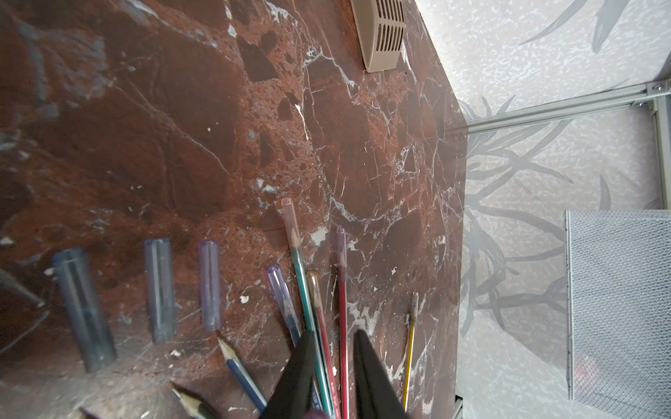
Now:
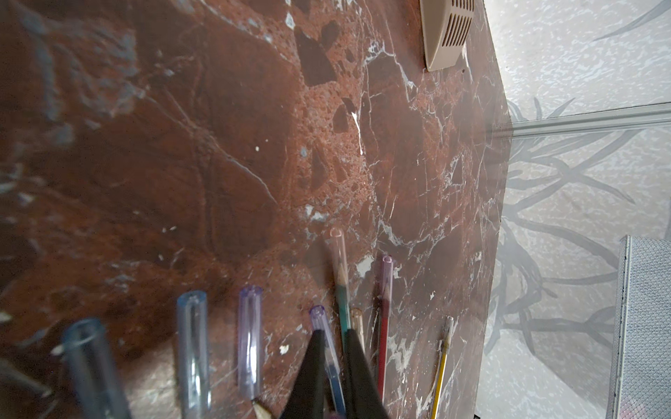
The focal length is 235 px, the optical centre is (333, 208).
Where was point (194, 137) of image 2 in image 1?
[154, 117]
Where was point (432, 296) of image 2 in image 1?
[394, 272]
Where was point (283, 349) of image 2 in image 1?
[243, 299]
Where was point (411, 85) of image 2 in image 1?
[352, 83]
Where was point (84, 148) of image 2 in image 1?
[66, 121]
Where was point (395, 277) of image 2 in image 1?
[352, 249]
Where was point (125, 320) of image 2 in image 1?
[102, 255]
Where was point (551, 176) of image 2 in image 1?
[504, 166]
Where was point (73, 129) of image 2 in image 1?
[58, 107]
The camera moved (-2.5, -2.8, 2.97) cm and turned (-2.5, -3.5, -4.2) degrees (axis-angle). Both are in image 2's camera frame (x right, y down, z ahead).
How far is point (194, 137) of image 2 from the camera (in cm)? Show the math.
Same point in image 1: (154, 117)
Lens distortion: small
Corrected for the turn = (154, 117) rotated by (2.5, 3.5, 4.2) degrees = (180, 97)
Parallax in y = 97 - 137 = -40 px
Pixels from centre = 97 - 208 = -111 px
Depth = (focal length × move down - pixels from centre × move ahead) / parallax = (235 × (-2.8) - (-111) × 2.97) / (-40) = (-658 - (-329.67)) / (-40) = -328.33 / (-40) = 8.2 cm
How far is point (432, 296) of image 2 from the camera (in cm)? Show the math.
Same point in image 1: (394, 272)
Lens distortion: small
Corrected for the turn = (394, 272) rotated by (2.5, 3.5, 4.2) degrees = (404, 267)
Parallax in y = 267 - 296 = -29 px
Pixels from centre = 267 - 208 = 59 px
Depth = (focal length × move down - pixels from centre × move ahead) / parallax = (235 × (-2.8) - 59 × 2.97) / (-29) = (-658 - 175.23) / (-29) = -833.23 / (-29) = 28.7 cm
